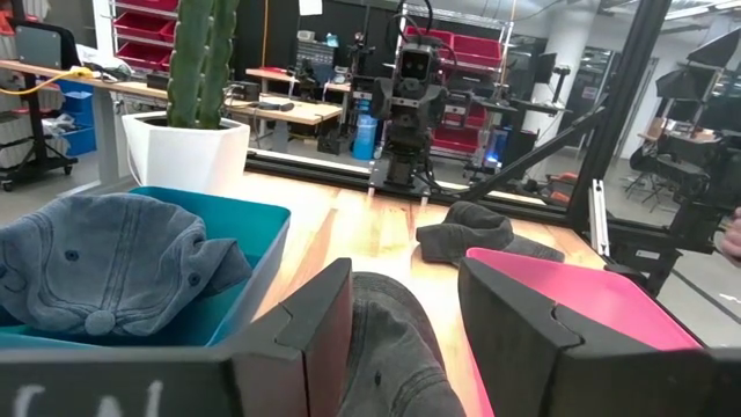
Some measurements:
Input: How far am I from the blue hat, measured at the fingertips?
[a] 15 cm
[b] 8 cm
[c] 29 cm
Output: c
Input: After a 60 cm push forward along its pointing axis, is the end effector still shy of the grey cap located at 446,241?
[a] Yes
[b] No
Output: b
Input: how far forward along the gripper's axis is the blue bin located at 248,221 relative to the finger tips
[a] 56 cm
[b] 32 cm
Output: b
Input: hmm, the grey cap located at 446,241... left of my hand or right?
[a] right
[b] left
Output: a
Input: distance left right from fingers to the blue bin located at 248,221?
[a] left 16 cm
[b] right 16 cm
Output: a
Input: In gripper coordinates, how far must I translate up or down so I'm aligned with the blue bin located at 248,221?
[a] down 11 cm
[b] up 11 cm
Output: a
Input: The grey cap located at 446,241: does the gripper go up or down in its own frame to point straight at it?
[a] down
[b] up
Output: a
